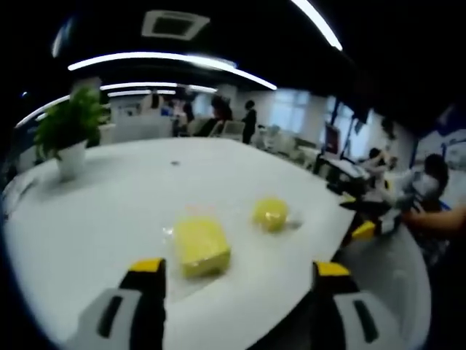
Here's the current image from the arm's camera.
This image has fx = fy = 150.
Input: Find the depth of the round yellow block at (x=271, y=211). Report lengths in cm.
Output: 31.8 cm.
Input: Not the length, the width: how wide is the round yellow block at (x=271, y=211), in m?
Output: 0.071 m.
